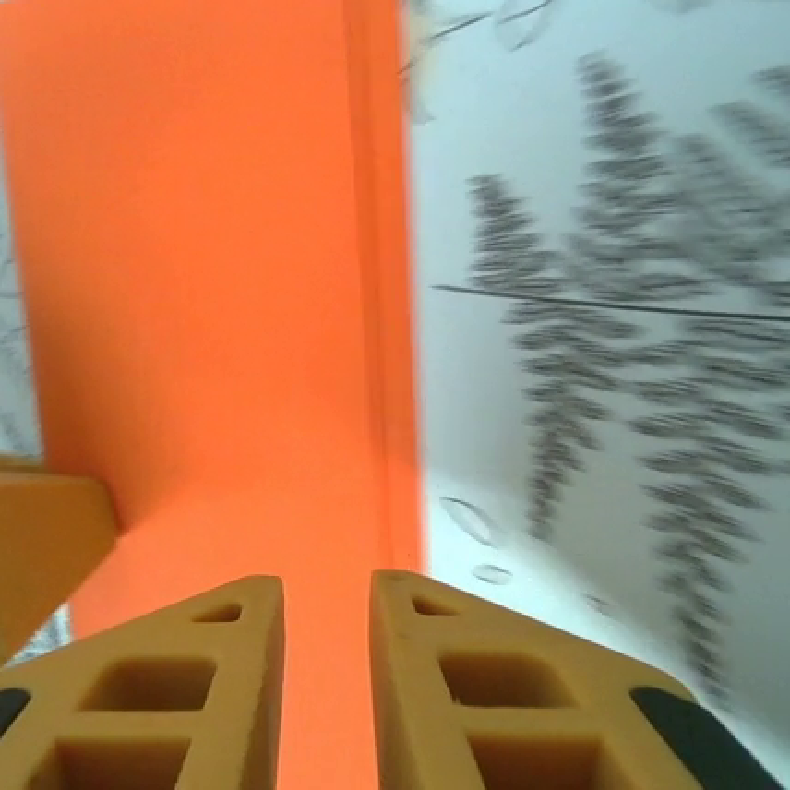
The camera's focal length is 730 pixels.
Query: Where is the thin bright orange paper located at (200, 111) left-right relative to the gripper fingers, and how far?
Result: Looks like 2.2 centimeters left.
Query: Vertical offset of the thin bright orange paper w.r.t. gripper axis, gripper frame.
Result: 5.3 centimeters up in the wrist view.
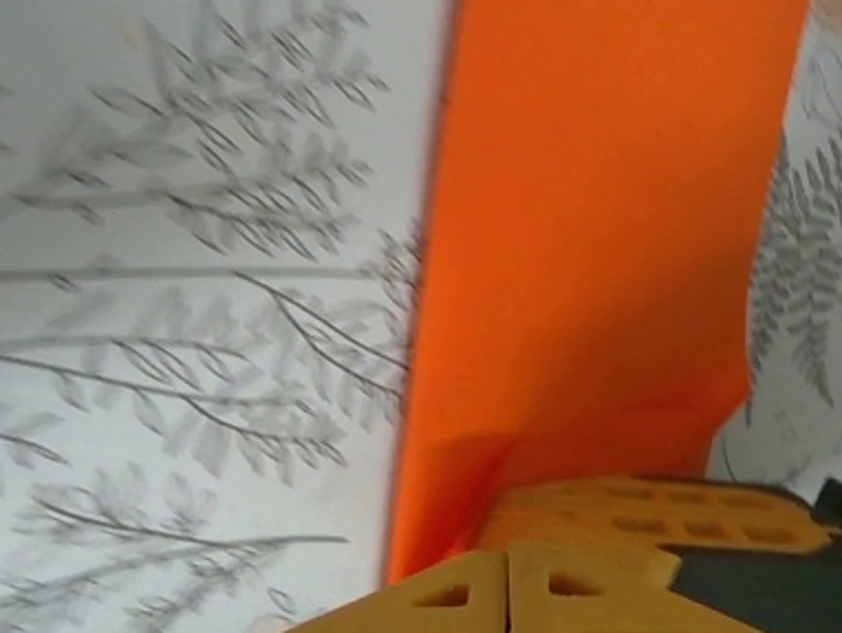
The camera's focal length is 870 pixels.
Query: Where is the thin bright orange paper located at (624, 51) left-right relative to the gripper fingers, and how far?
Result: Looks like 2.2 centimeters right.
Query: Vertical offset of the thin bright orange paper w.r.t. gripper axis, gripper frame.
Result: 3.9 centimeters up in the wrist view.
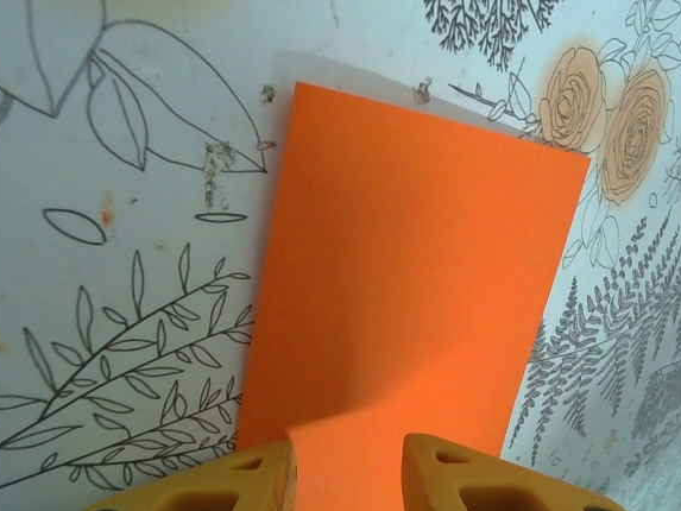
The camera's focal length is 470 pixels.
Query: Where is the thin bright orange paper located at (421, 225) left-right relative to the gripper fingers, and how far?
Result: Looks like 1.4 centimeters right.
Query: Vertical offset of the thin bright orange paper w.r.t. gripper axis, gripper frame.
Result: 4.3 centimeters up in the wrist view.
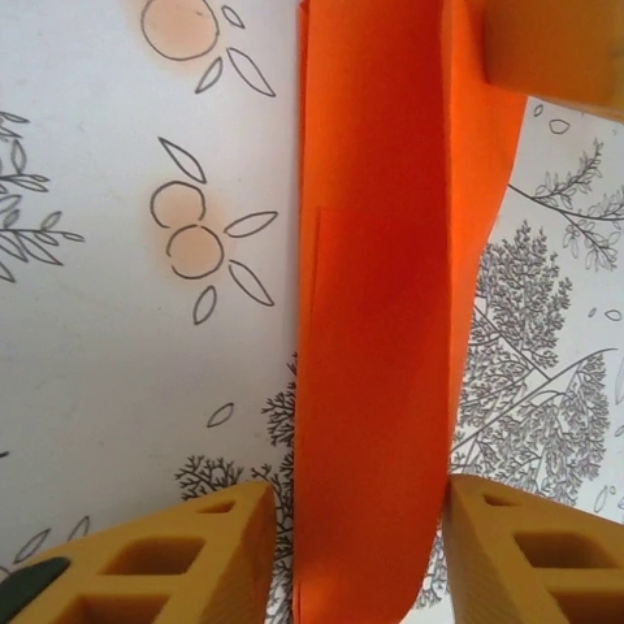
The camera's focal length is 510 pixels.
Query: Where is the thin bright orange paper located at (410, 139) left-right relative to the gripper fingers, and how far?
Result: Looks like 0.9 centimeters right.
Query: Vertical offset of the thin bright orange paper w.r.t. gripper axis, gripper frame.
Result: 6.0 centimeters up in the wrist view.
